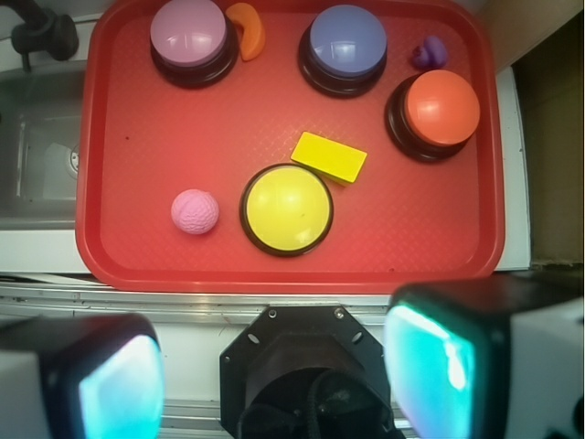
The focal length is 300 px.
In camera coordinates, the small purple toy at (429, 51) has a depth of twenty-nine centimetres.
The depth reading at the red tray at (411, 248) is twenty-nine centimetres.
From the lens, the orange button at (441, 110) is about twenty-six centimetres away.
